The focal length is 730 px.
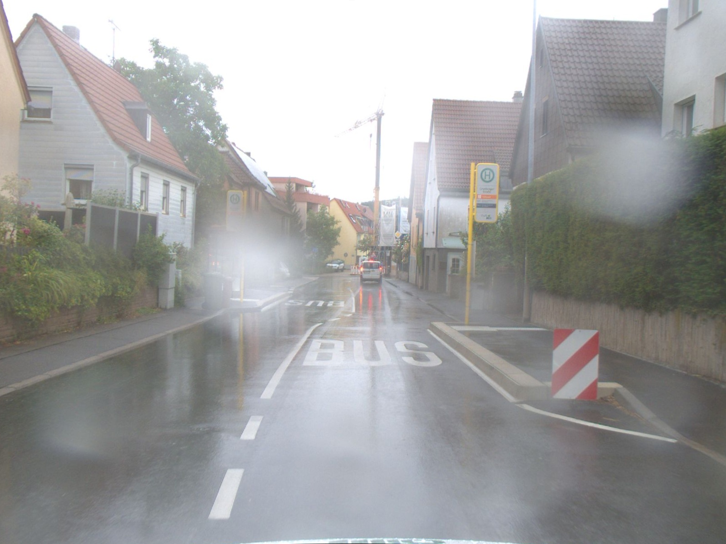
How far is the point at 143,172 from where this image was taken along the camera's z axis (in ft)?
85.7

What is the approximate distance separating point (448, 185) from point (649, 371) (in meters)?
31.7

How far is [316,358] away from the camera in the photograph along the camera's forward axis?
39.6 ft

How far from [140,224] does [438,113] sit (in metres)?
25.9

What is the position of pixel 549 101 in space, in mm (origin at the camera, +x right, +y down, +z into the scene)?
(6660, -5790, 26239)

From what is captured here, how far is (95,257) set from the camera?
16109mm

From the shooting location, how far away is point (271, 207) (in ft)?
211

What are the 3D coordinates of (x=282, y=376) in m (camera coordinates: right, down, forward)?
(-1.11, 1.38, 10.11)

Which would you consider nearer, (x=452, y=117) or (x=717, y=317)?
(x=717, y=317)

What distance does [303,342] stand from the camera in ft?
48.0

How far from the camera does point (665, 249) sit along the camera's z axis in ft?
34.2

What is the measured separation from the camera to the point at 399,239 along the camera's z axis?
247 ft

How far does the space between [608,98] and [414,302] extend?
18633 millimetres

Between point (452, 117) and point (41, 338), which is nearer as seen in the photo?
point (41, 338)

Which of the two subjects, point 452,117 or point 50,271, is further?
point 452,117

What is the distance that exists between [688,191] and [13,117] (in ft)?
45.0

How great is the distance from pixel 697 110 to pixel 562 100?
975cm

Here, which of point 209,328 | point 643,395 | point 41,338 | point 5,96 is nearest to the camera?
point 643,395

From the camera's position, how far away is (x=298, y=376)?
10.3m

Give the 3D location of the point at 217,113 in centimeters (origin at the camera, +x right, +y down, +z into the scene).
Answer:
(-730, -759, 3664)

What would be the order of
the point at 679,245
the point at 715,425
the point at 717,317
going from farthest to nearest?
the point at 679,245
the point at 717,317
the point at 715,425

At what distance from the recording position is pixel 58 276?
1329 centimetres

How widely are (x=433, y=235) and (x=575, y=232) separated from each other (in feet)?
92.0
